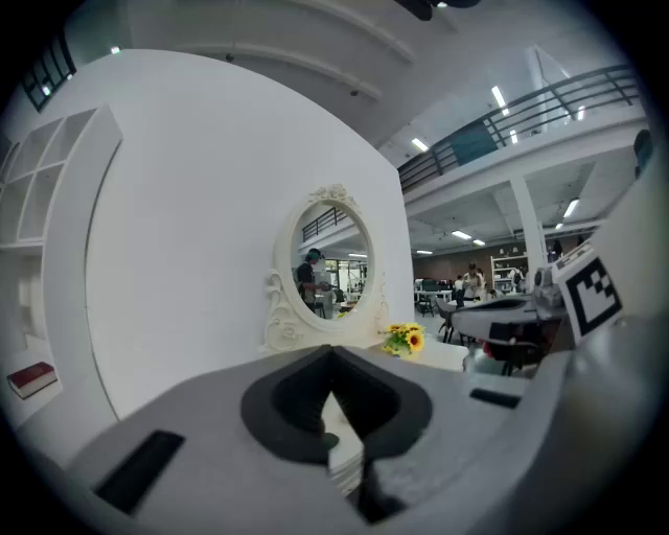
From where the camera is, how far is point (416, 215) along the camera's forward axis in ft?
10.867

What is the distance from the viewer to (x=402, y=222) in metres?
1.102

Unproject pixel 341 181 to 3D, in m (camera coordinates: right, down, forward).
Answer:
(0.048, -0.507, 0.849)

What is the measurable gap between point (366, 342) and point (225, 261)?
2.254ft

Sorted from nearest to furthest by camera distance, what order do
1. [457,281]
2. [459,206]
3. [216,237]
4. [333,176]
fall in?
[216,237] < [333,176] < [459,206] < [457,281]

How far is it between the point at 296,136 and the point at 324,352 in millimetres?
1050

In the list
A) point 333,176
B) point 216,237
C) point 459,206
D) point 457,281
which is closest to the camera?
point 216,237

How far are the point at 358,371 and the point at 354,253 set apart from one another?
79.1 cm

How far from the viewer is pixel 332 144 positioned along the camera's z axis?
33.55 inches

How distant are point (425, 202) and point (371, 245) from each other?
2993mm

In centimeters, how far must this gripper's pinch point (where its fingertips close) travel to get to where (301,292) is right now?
55.7

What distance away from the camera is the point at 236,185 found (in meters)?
0.581

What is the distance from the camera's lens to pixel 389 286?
88.7 centimetres

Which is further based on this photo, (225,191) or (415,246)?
(415,246)

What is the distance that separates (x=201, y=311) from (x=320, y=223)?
637 millimetres

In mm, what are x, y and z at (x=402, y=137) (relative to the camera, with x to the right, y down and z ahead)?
(1947, -3650, 3432)

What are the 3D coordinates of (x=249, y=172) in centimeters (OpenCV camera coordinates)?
(-38.2, -43.6, 60.8)

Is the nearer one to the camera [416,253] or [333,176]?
[333,176]

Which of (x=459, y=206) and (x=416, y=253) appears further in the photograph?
(x=416, y=253)

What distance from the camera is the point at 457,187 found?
2.261 m

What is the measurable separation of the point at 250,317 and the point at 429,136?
5395 millimetres

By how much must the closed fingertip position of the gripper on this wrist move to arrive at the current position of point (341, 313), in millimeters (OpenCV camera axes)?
(32, 172, 642)

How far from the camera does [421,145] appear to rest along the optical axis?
3497 millimetres

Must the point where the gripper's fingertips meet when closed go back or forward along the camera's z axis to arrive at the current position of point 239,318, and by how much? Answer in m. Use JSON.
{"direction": "forward", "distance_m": 0.449}

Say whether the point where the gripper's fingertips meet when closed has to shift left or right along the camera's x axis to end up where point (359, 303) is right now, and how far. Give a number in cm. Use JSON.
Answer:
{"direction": "right", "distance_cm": 12.8}

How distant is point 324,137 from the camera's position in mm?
828

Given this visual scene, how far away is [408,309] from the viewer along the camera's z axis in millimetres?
1009
